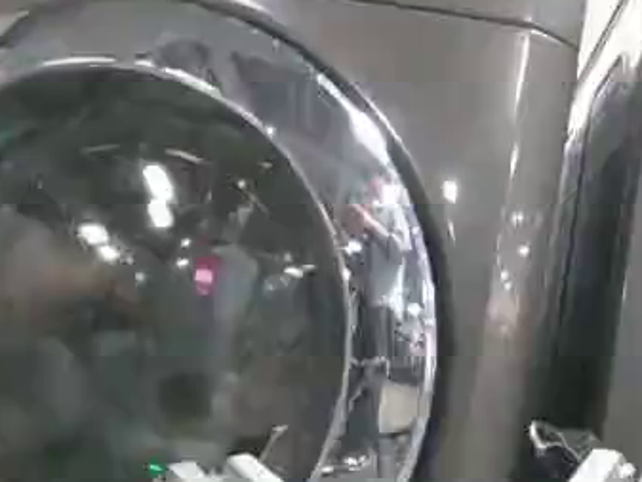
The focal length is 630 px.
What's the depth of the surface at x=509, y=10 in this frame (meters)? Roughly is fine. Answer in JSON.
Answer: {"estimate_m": 0.52}
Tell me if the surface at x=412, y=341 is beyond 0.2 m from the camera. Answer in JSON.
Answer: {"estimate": true}
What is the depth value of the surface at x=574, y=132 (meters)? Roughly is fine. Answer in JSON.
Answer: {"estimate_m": 0.52}
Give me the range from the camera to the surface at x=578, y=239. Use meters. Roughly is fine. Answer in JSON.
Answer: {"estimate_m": 0.50}
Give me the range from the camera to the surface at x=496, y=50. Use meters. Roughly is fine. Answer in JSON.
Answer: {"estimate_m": 0.52}
